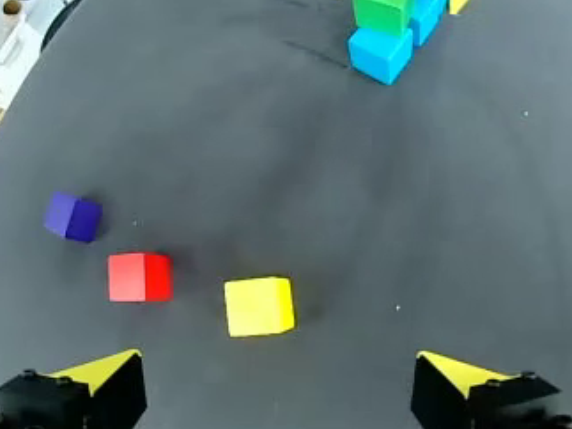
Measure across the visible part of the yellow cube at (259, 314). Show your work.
Real size: about 3.0 cm
Opposite edges: (257, 278), (261, 334)
Size in the image = sqrt((261 - 257)^2 + (334 - 278)^2) = 56 px
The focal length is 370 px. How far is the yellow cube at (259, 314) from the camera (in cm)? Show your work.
Distance from the camera = focal length * real size / size in the image = 370 * 3.0 / 56 = 19.8 cm
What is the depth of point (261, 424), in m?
0.210
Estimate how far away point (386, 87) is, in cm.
22.6
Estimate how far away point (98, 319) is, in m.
0.255
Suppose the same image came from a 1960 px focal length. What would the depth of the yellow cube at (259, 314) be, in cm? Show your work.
Distance from the camera = focal length * real size / size in the image = 1960 * 3.0 / 56 = 105.0 cm
